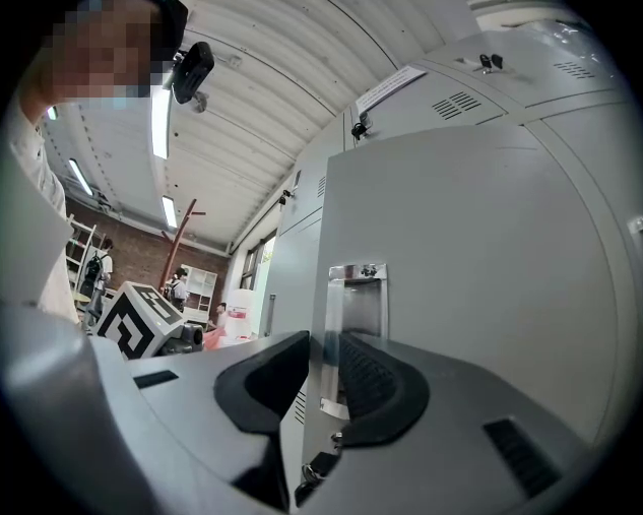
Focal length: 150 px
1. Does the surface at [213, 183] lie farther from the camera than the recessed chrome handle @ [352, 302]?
yes
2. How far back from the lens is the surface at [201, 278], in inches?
144.3 inches
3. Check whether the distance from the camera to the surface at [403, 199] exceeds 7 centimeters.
yes
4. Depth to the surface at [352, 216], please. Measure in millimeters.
126 millimeters
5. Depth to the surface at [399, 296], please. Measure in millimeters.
97 millimeters
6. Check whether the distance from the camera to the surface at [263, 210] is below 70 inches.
no
